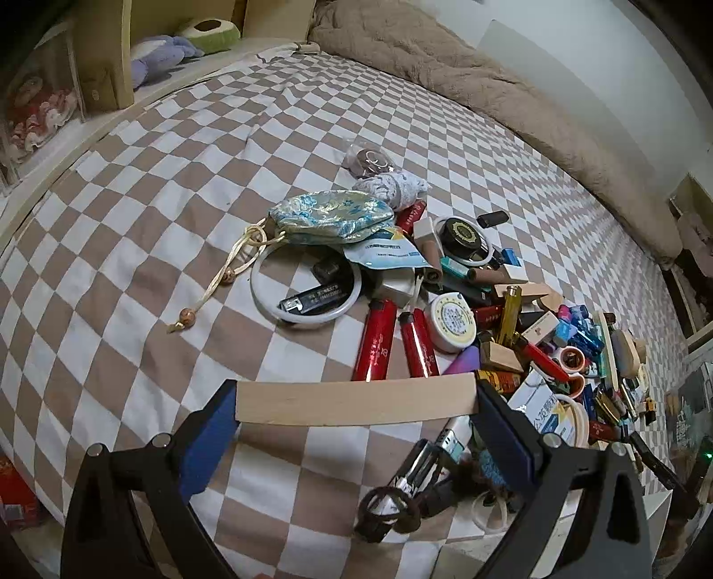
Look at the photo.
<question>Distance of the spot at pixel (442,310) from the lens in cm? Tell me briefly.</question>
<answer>The spot at pixel (442,310) lies at roughly 22.6 cm from the camera.</answer>
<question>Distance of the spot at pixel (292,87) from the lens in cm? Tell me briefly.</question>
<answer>The spot at pixel (292,87) lies at roughly 37.6 cm from the camera.</answer>
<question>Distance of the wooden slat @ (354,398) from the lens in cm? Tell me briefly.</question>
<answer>The wooden slat @ (354,398) lies at roughly 10.2 cm from the camera.</answer>
